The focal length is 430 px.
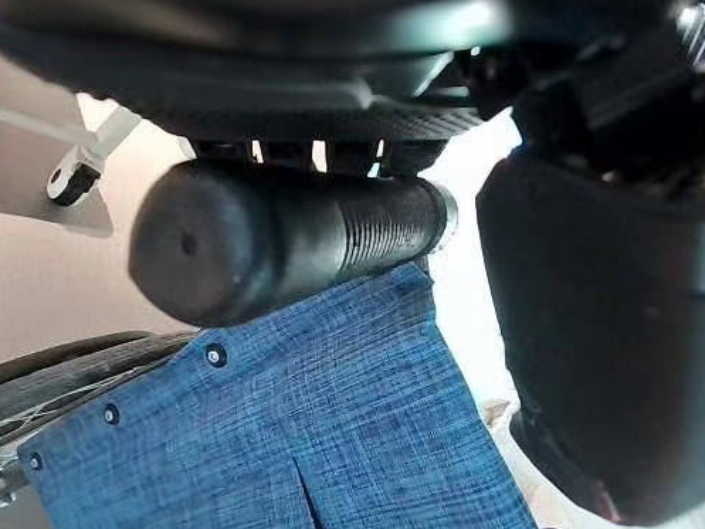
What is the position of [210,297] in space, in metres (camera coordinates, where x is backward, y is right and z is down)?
(-0.060, -0.020, 0.005)

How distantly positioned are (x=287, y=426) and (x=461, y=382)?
98 mm

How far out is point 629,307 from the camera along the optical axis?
57 mm

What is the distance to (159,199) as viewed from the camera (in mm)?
63

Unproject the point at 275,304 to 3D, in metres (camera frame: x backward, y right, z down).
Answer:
(-0.063, -0.011, 0.006)

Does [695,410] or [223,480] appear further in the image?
[223,480]

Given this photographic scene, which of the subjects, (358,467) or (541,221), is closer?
(541,221)

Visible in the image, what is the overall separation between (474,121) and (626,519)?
7.1 cm

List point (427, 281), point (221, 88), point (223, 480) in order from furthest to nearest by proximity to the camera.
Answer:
point (223, 480), point (427, 281), point (221, 88)

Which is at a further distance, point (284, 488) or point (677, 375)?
point (284, 488)

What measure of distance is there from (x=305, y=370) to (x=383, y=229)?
0.157 meters

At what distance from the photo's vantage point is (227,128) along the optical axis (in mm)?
69

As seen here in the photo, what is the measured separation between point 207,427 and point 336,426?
0.095 m

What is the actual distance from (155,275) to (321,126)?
0.036 meters

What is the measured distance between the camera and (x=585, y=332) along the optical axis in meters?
0.064

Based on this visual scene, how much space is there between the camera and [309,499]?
221mm

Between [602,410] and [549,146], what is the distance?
0.040 m

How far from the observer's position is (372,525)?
20.3cm

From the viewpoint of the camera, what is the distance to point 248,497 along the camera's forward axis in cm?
23.7

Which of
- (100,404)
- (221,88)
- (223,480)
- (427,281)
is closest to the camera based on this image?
(221,88)

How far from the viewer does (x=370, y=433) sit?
20.4cm

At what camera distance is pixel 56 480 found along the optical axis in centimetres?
33.0

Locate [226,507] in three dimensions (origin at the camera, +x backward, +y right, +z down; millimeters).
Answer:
(-245, -74, 143)
